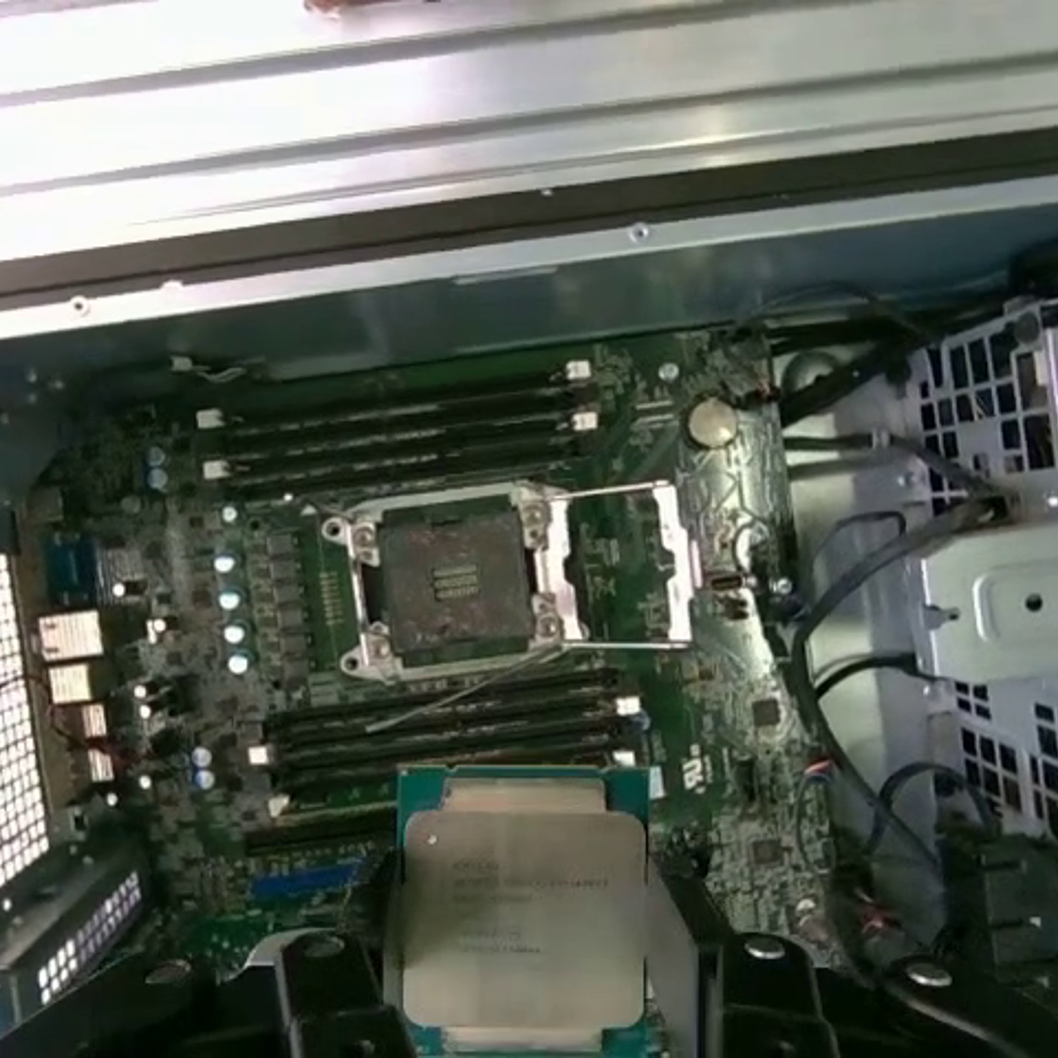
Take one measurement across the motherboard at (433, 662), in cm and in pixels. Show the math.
Real size ≈ 28.6 cm
Endpoints: (50, 682), (764, 645)
Size in the image = √((764 − 50)² + (682 − 645)²) = 715 px
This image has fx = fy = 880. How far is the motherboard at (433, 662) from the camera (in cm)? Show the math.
Distance = focal length × real size / size in the image = 880 × 28.6 / 715 = 35.2 cm
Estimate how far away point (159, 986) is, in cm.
10.0
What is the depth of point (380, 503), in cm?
36.1
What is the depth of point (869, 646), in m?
0.380
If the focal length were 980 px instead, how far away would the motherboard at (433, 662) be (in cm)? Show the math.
Distance = focal length × real size / size in the image = 980 × 28.6 / 715 = 39.2 cm
